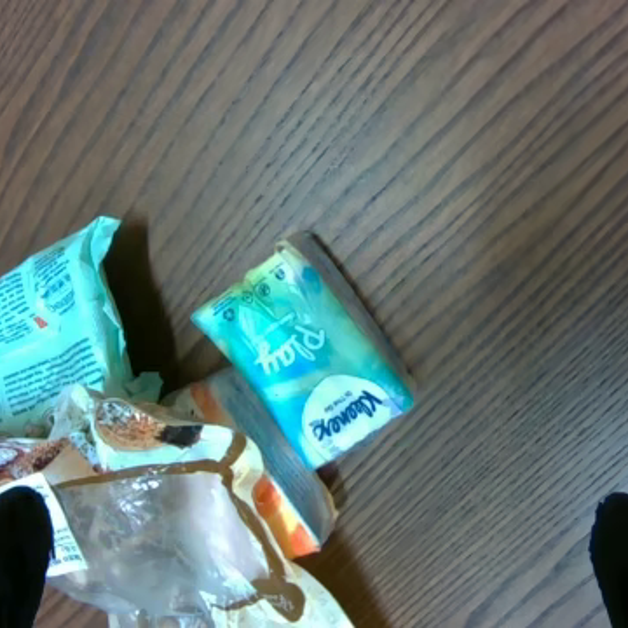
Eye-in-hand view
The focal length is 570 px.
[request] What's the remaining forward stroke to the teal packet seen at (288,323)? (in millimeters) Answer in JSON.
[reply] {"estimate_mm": 105}
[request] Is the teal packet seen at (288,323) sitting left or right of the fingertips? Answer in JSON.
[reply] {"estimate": "left"}
